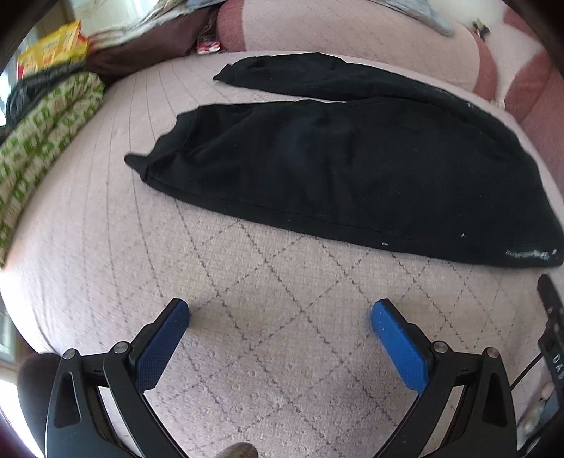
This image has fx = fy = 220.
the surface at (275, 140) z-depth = 0.164 m
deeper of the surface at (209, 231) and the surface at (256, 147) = The surface at (256, 147)
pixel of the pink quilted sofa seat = (268, 338)
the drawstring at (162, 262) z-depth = No drawstring in view
